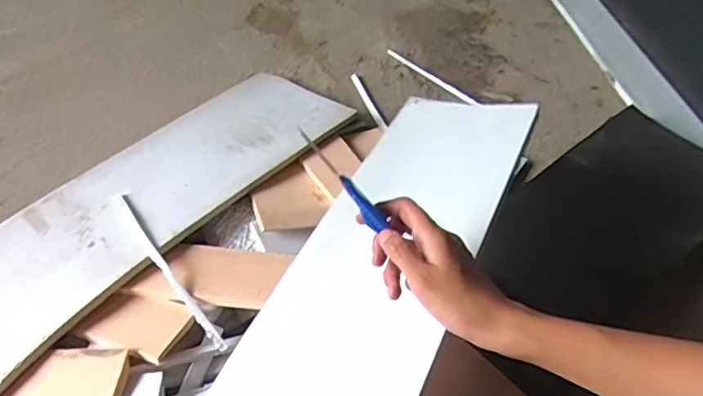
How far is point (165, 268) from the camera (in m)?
0.64
